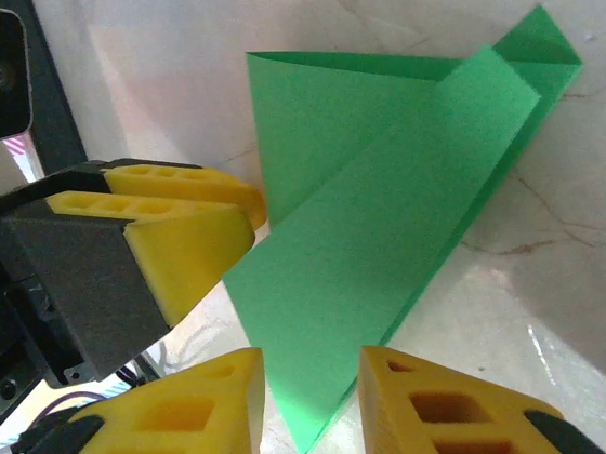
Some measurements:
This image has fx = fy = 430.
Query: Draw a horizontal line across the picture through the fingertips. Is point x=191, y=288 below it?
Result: no
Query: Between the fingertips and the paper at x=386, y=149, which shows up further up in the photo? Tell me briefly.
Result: The paper at x=386, y=149 is further up in the photo.
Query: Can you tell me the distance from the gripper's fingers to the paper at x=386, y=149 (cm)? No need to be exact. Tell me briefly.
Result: approx 5 centimeters
